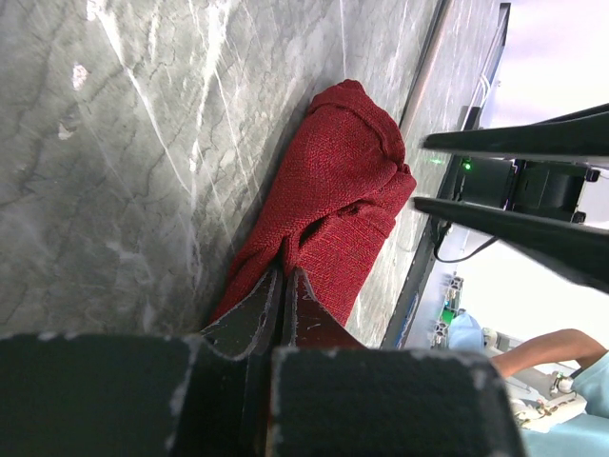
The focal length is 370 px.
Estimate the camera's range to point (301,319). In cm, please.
Estimated at 9 centimetres.

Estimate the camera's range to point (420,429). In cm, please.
Estimated at 3 centimetres.

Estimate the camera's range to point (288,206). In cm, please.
Estimated at 13 centimetres.

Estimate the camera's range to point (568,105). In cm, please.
Estimated at 66 centimetres.

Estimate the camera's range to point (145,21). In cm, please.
Estimated at 8 centimetres.

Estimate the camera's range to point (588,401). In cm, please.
Estimated at 86 centimetres.

